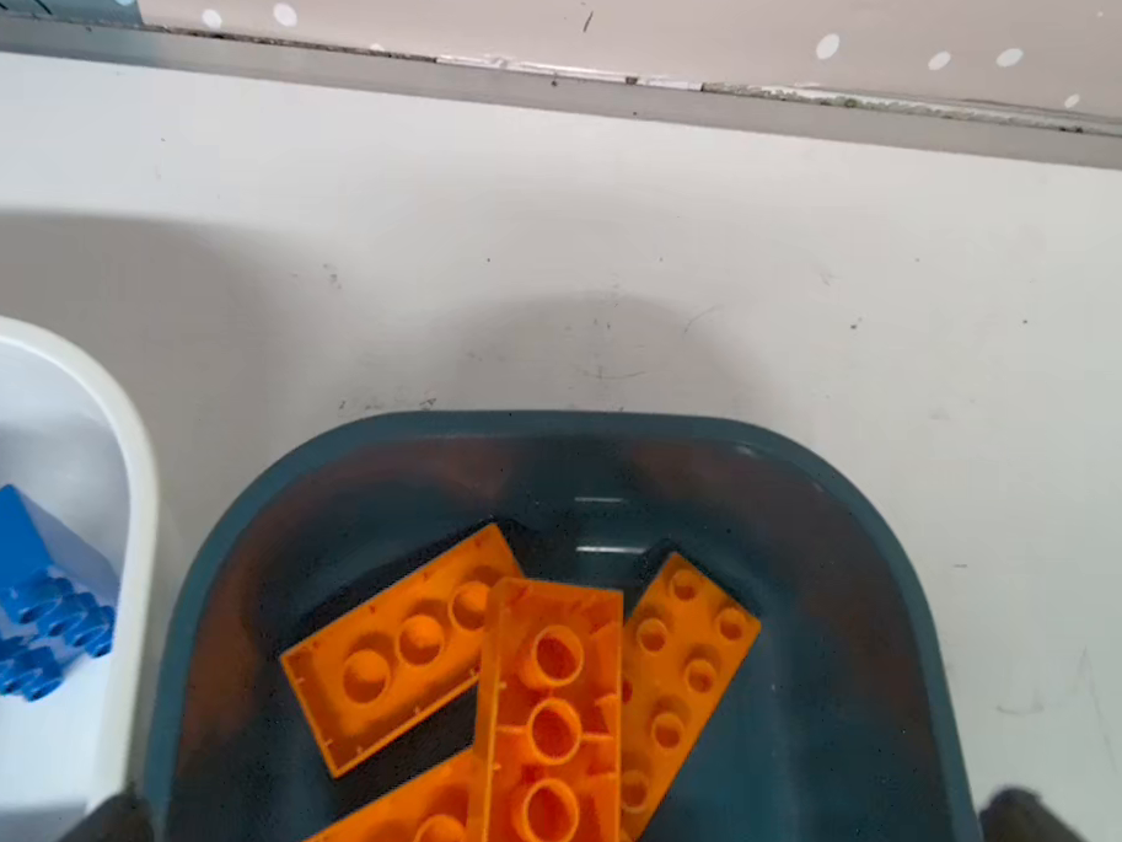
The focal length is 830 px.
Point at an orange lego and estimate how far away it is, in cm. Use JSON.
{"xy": [381, 665], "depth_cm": 21.6}
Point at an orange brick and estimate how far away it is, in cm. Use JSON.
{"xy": [692, 629], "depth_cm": 23.2}
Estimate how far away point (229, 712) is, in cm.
18.5
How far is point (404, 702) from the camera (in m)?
0.214
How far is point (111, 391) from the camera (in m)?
0.182
